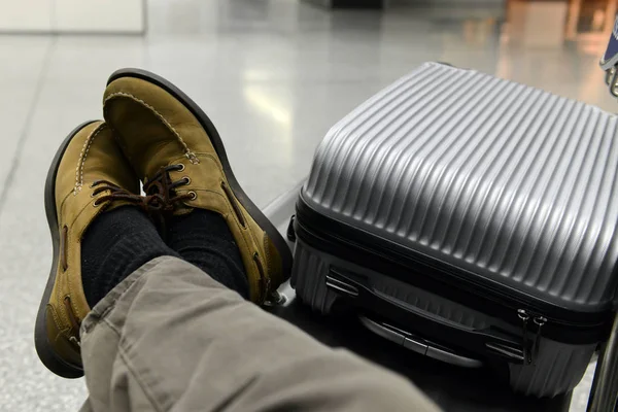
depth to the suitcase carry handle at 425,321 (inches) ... 38.5
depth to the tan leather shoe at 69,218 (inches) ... 42.7
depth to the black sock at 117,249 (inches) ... 39.8
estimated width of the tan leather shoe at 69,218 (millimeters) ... 103
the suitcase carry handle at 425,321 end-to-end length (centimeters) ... 20.8
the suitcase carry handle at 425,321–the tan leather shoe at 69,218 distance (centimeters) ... 40.7
